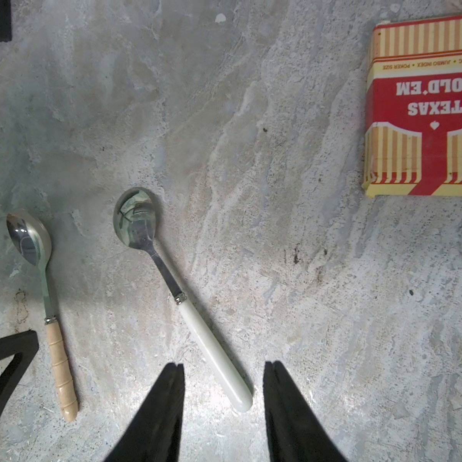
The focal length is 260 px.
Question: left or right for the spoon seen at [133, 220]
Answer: I'd say left.

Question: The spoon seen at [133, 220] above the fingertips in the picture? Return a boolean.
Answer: True.

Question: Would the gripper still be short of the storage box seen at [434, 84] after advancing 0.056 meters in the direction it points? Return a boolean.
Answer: True

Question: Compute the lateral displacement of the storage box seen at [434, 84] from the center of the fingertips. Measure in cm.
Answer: Around 12.2 centimeters right.

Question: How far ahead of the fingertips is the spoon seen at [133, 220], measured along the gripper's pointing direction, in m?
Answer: About 0.120 meters along the axis.

